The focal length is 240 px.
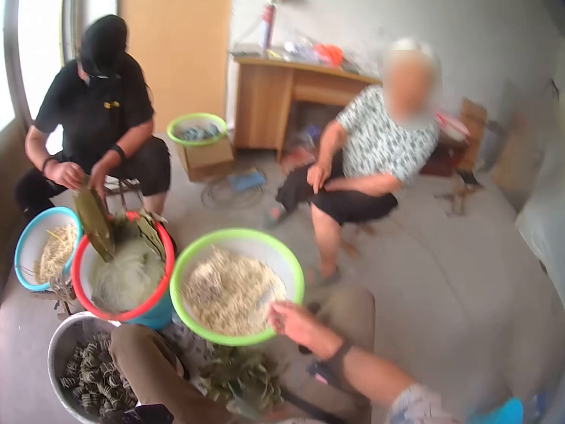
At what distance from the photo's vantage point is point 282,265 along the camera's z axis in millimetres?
703

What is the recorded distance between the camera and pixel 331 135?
0.898m

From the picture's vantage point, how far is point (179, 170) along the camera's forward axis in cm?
129.4

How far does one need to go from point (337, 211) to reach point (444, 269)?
0.990 m

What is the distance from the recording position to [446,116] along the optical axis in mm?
1394

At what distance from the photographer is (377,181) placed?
0.829 meters

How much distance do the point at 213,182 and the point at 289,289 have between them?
2.894ft

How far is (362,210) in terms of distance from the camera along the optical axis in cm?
89.2

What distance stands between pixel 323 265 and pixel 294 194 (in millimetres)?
321

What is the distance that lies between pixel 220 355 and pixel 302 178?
0.771 m

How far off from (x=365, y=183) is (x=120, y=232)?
914 millimetres

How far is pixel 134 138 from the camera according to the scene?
0.718 meters

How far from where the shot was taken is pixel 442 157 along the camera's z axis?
2.157 m

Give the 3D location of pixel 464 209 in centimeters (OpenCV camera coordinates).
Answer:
(164.1, -2.0, 165.1)

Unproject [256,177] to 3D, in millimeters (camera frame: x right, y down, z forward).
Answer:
(-164, -221, 1495)

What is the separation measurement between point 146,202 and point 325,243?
76.7cm

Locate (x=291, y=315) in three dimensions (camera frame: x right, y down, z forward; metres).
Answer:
(0.021, 0.219, 0.467)

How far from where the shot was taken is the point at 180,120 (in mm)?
1398
